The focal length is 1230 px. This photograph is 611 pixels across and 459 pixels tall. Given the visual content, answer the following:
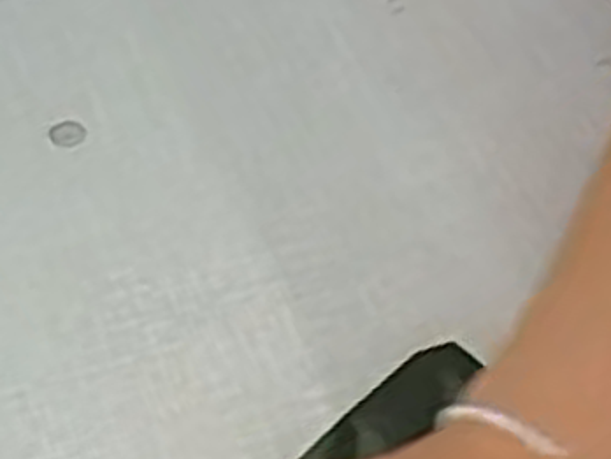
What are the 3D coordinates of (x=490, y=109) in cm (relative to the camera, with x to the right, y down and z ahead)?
(7.1, -4.6, 48.8)

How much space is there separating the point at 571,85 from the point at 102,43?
188mm

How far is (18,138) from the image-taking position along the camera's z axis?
1.536 feet

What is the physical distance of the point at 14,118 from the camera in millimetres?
474

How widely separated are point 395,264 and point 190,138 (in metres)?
0.093

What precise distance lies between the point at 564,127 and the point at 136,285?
0.174m

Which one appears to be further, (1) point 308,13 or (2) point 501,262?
(1) point 308,13

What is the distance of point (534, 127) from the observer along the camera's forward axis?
0.481 m

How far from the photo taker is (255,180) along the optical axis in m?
0.457

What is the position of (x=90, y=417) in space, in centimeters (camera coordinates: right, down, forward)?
(-7.0, 6.1, 39.5)

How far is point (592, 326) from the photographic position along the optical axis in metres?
0.331

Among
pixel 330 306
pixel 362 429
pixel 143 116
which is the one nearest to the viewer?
pixel 362 429

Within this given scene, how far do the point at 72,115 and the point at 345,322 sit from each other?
14.0 cm

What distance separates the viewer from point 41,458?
384 mm

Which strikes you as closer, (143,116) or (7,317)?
(7,317)

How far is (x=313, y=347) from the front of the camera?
0.415 meters

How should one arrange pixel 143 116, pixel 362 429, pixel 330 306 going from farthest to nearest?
pixel 143 116
pixel 330 306
pixel 362 429

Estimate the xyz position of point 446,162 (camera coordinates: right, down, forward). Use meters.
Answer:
(0.052, -0.025, 0.471)

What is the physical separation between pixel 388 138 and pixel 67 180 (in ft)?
0.404

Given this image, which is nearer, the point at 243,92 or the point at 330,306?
the point at 330,306

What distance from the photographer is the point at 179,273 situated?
0.432 m

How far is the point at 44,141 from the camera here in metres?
0.468

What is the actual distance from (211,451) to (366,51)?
190 millimetres
